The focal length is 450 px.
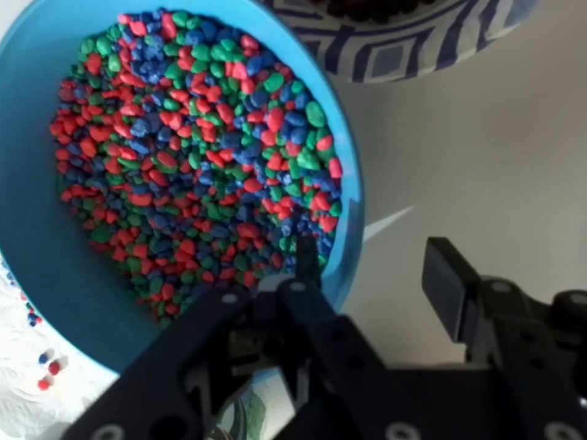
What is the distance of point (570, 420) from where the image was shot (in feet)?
0.235

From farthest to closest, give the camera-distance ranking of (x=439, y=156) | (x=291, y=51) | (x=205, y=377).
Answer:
(x=439, y=156) → (x=291, y=51) → (x=205, y=377)

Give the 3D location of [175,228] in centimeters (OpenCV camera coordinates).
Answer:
(-5.8, 0.4, 22.1)

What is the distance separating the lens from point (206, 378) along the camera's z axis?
0.320 ft

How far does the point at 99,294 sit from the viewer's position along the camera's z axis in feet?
0.756

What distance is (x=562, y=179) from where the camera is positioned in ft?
0.645

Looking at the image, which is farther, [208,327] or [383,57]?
[383,57]

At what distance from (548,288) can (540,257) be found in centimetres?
1.6

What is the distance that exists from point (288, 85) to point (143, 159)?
81 mm

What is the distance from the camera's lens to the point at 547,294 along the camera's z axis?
21.1cm

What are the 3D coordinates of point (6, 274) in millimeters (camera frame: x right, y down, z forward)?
(-196, 37, 304)

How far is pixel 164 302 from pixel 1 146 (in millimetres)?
104

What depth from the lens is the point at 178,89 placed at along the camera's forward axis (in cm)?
18.8

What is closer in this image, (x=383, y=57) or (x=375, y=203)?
(x=383, y=57)

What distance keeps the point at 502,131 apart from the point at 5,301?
1.090 feet

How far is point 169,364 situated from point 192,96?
0.126 metres

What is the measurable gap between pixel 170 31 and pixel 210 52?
0.74 inches

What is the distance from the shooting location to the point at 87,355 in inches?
8.31

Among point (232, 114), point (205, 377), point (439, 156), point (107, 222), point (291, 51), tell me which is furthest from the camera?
point (107, 222)

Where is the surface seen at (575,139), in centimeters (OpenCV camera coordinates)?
(11.9, -3.4, 19.1)

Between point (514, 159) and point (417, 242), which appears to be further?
point (417, 242)

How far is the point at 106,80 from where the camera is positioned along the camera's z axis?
203mm

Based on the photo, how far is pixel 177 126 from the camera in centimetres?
19.4
